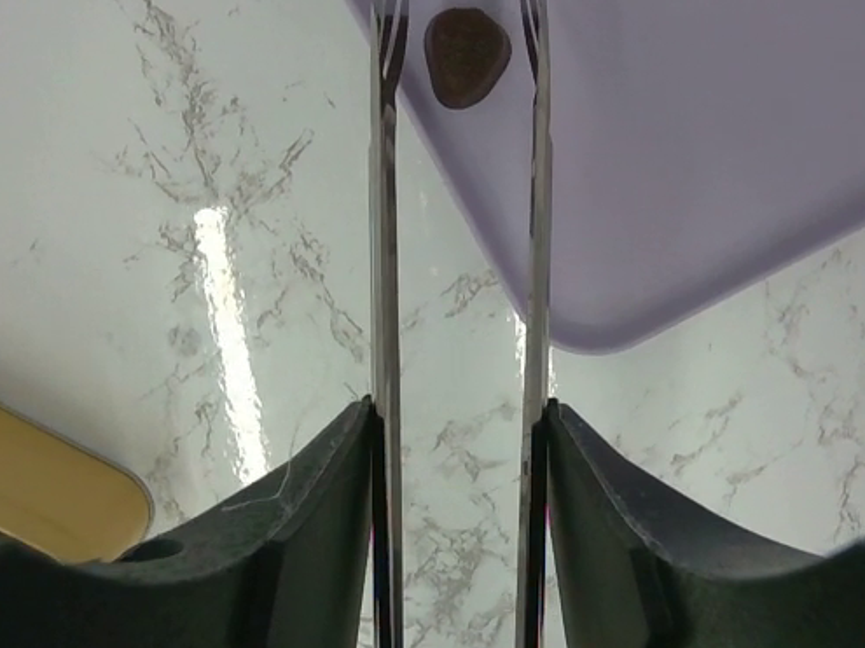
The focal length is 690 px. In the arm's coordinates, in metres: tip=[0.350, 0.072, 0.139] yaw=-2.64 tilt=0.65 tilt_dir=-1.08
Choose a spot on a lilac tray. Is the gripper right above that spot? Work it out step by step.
Lilac tray: pixel (750, 112)
Where the gripper would land: (457, 307)
Gap right in the image ~ 0.109 m
Gap up in the image ~ 0.075 m
Image right, in the arm's axes = (cos(yaw), sin(yaw)) = (cos(-2.64), sin(-2.64)) = (-0.877, -0.481)
Image up, in the arm's axes = (-sin(yaw), cos(yaw)) = (0.481, -0.877)
Move = gap right * image right + gap up * image up = 0.109 * (-0.877, -0.481) + 0.075 * (0.481, -0.877) = (-0.060, -0.118) m
Goal = tip + move = (0.350, 0.072) + (-0.060, -0.118) = (0.290, -0.046) m
Length of the move = sqrt((-0.060)**2 + (-0.118)**2) = 0.132 m
Lined up (within 0.02 m)? 0.132 >= 0.02, so no
